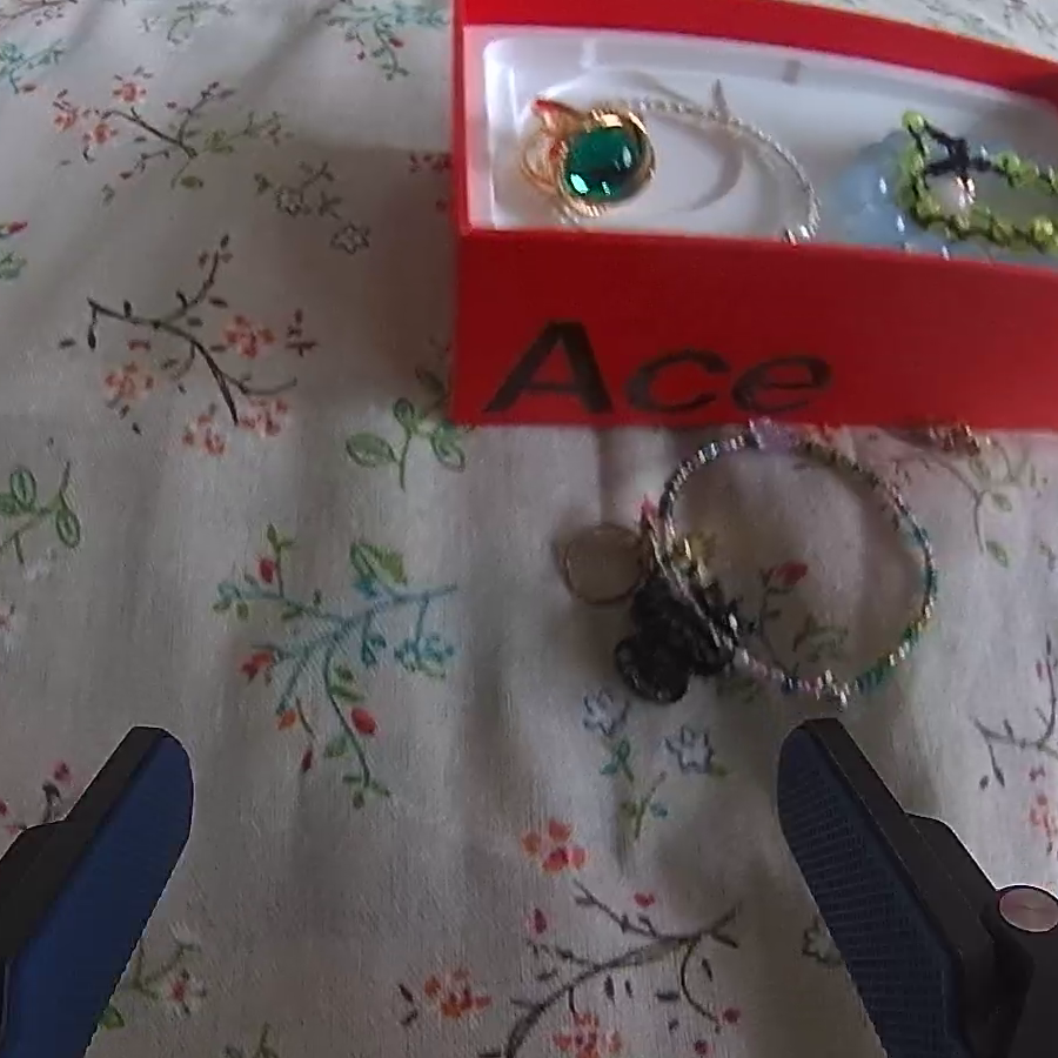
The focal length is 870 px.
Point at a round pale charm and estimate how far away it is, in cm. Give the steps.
Pixel: (604, 563)
Endpoints: (593, 525), (611, 605)
Size in the image = √((611 − 593)² + (605 − 525)²) = 82 px
Physical size ≈ 1.7 cm
Distance from the camera = focal length × physical size ÷ size in the image = 870 × 1.7 ÷ 82 = 18.0 cm
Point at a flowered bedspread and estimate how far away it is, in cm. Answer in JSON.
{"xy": [19, 282], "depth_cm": 19.1}
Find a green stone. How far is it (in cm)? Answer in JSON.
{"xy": [595, 163], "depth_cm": 16.0}
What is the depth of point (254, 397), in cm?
18.0
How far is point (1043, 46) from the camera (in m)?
0.34
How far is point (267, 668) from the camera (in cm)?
15.4
